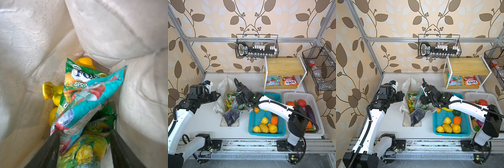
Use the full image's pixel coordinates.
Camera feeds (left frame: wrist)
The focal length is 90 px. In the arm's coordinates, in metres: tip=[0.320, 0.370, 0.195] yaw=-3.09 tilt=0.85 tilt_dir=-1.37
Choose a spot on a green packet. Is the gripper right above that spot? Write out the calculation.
Green packet: at (78, 78)
Going straight down, the gripper lands at: (91, 129)
Offset right in the image ≈ -0.028 m
Offset up in the image ≈ 0.099 m
Image right, in the arm's axes = (cos(yaw), sin(yaw)) = (cos(-3.09), sin(-3.09)) = (-0.999, -0.052)
Image up, in the arm's axes = (-sin(yaw), cos(yaw)) = (0.052, -0.999)
Move = offset right × image right + offset up × image up = -0.028 × (-0.999, -0.052) + 0.099 × (0.052, -0.999) = (0.033, -0.097) m
New position = tip + move = (0.320, 0.370) + (0.033, -0.097) = (0.353, 0.273) m
Length of the move = √(0.033² + (-0.097)²) = 0.102 m
Lined up (within 0.02 m)? 0.102 ≥ 0.02, so no
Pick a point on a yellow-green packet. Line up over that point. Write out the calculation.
Yellow-green packet: at (87, 150)
Going straight down, the gripper lands at: (91, 129)
Offset right in the image ≈ -0.002 m
Offset up in the image ≈ -0.021 m
Image right, in the arm's axes = (cos(yaw), sin(yaw)) = (cos(-3.09), sin(-3.09)) = (-0.999, -0.052)
Image up, in the arm's axes = (-sin(yaw), cos(yaw)) = (0.052, -0.999)
Move = offset right × image right + offset up × image up = -0.002 × (-0.999, -0.052) + (-0.021) × (0.052, -0.999) = (0.001, 0.021) m
New position = tip + move = (0.320, 0.370) + (0.001, 0.021) = (0.321, 0.391) m
Length of the move = √(0.001² + 0.021²) = 0.021 m
Lined up before moving (within 0.02 m)? 0.021 ≥ 0.02, so no
